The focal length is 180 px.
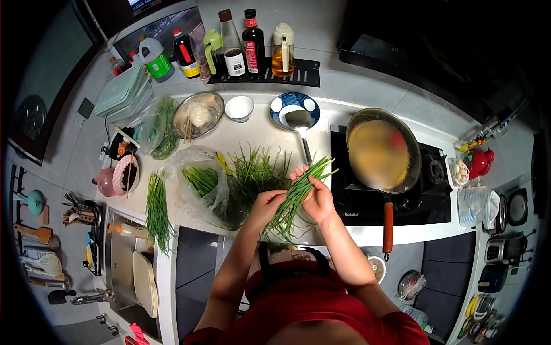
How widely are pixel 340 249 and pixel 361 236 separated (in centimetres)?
29.5

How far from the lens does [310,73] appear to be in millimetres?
563

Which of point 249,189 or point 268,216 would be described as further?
point 249,189

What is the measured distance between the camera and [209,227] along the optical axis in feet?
2.06

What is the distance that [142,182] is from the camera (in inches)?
27.00

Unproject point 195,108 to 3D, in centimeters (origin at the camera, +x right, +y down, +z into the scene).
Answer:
(-36.6, -29.9, 71.2)

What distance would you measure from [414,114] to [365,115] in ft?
1.47

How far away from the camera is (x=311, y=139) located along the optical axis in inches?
29.58

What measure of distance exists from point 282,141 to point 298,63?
32.1cm

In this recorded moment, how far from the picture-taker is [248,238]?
365 mm

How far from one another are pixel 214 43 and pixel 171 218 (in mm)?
675

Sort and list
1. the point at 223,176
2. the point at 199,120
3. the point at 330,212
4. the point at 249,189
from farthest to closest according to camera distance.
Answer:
the point at 199,120
the point at 249,189
the point at 223,176
the point at 330,212

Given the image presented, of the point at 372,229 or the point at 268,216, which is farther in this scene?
the point at 372,229

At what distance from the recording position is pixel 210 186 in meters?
0.63

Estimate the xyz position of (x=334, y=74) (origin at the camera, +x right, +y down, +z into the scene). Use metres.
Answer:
(0.229, -0.387, 0.584)

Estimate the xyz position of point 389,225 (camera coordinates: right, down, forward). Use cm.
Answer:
(33.3, 15.1, 42.3)

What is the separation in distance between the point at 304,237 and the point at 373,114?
0.53 metres

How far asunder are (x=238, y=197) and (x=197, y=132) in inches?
15.57

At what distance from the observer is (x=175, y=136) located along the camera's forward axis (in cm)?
68.8

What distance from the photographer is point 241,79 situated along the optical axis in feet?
1.83

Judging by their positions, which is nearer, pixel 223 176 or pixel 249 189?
pixel 223 176

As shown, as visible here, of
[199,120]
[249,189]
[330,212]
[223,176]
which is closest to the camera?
[330,212]

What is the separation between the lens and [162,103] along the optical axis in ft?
2.32
